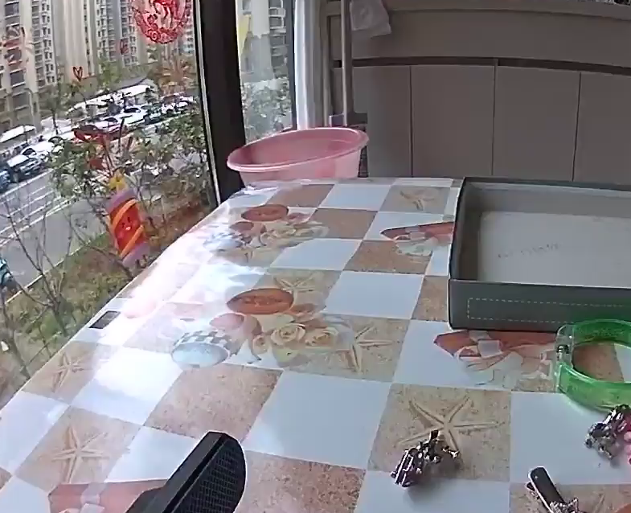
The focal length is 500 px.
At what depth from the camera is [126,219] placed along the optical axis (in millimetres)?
1137

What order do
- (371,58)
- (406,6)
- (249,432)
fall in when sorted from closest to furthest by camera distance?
(249,432) < (406,6) < (371,58)

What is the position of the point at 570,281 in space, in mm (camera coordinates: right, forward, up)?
(182, 323, -17)

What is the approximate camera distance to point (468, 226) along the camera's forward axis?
0.433 m

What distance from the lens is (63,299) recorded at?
98.2 centimetres

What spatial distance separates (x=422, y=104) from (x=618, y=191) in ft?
4.270

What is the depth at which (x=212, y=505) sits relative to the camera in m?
0.091

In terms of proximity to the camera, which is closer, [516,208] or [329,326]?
[329,326]

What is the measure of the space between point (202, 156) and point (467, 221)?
111.9 cm

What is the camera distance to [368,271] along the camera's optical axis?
0.389 meters

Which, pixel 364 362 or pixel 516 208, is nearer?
pixel 364 362

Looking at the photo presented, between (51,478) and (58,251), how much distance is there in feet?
2.798

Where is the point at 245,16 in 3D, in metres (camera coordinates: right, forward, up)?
(-0.260, 1.444, 0.751)

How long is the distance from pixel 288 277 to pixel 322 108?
1.454 m

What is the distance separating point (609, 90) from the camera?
1.358 meters

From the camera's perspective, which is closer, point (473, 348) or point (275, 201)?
point (473, 348)

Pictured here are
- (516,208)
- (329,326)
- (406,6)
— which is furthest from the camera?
(406,6)

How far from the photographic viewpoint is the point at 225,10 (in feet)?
4.188

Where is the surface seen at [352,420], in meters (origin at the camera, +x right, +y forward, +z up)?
(0.017, 0.243, -0.083)

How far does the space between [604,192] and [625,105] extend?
4.153ft

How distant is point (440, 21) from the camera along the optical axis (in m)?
1.473

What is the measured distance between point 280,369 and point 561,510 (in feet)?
0.584

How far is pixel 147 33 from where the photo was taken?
3.613ft
